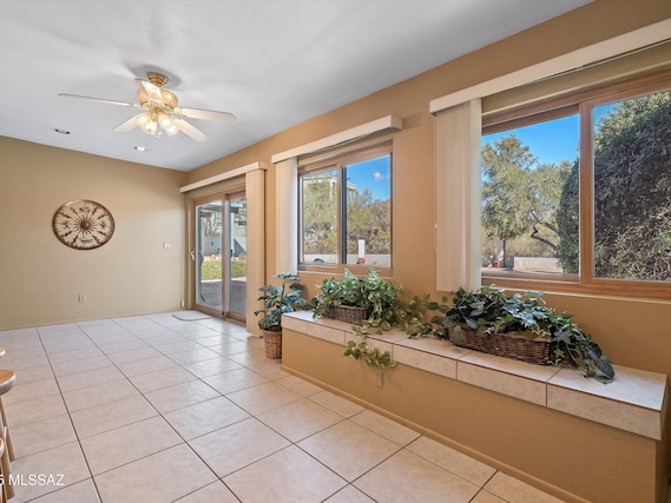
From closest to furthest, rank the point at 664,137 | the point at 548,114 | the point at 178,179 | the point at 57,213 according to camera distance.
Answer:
the point at 664,137 < the point at 548,114 < the point at 57,213 < the point at 178,179

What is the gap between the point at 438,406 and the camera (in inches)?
81.8

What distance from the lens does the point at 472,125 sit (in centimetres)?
232

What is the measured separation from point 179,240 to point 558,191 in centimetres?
617

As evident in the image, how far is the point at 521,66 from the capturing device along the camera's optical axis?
2.17 metres

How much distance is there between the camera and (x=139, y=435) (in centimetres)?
216

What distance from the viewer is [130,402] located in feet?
8.54

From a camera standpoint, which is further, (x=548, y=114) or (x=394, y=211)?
(x=394, y=211)

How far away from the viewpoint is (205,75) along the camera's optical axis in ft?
9.17

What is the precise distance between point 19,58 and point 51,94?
2.31 ft

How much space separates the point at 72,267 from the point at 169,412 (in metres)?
4.12

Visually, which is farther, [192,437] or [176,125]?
[176,125]

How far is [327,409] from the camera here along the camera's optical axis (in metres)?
2.50

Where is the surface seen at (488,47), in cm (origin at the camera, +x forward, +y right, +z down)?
(233, 111, -147)

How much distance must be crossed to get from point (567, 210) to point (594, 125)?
0.54 meters

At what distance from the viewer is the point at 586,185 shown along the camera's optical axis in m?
2.02

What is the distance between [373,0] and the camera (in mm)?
1938

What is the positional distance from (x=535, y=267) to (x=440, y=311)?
719 millimetres

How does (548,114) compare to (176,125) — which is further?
(176,125)

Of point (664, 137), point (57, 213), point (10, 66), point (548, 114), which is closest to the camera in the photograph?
point (664, 137)

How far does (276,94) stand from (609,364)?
326 cm

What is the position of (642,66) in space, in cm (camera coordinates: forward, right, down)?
(177, 169, -102)

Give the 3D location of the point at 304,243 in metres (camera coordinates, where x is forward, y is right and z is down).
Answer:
(4.13, -0.39, -0.11)
